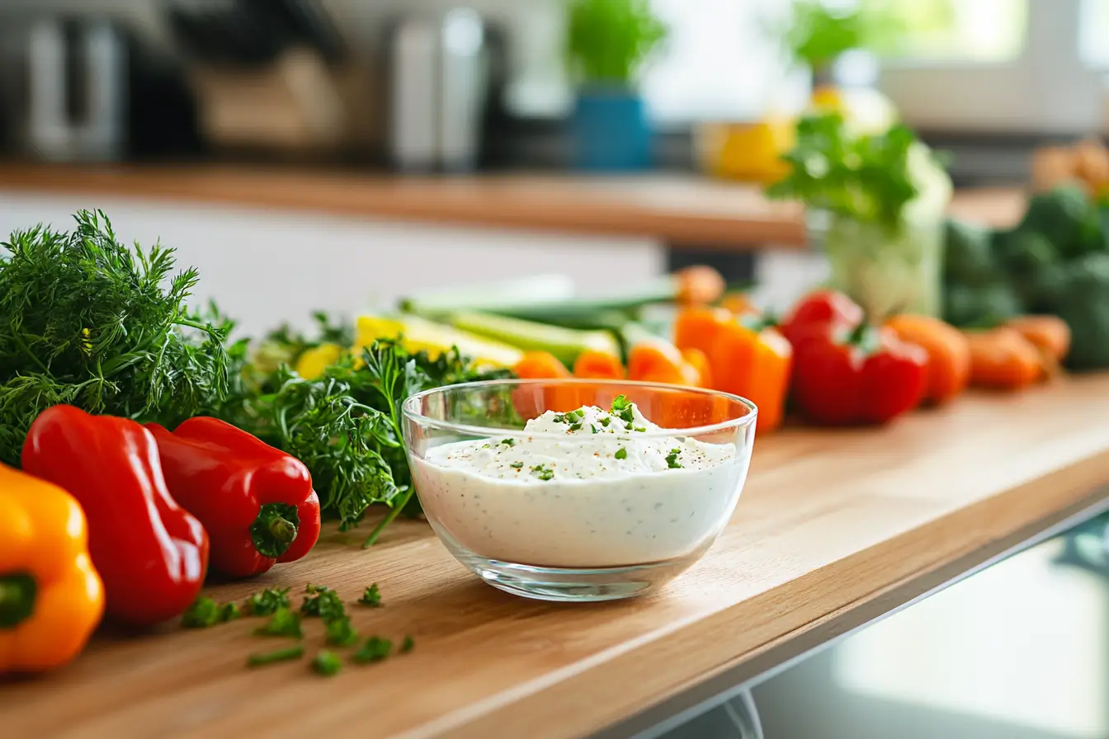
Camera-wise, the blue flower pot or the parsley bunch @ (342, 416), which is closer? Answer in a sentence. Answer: Comparing how far the blue flower pot and the parsley bunch @ (342, 416) are from the camera, the nearer is the parsley bunch.
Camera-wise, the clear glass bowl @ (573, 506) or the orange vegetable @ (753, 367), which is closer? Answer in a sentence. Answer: Comparing how far the clear glass bowl @ (573, 506) and the orange vegetable @ (753, 367) are from the camera, the nearer is the clear glass bowl.
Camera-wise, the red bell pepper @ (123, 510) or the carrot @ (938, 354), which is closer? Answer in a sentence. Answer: Comparing how far the red bell pepper @ (123, 510) and the carrot @ (938, 354) are from the camera, the nearer is the red bell pepper.
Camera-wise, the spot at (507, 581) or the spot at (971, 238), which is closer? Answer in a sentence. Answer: Comparing how far the spot at (507, 581) and the spot at (971, 238) are from the camera, the nearer is the spot at (507, 581).
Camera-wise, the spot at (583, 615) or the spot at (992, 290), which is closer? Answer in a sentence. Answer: Comparing how far the spot at (583, 615) and the spot at (992, 290) are from the camera, the nearer is the spot at (583, 615).
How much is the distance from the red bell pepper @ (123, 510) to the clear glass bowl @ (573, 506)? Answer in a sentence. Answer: The clear glass bowl @ (573, 506) lies at a distance from the red bell pepper @ (123, 510) of about 0.169m.
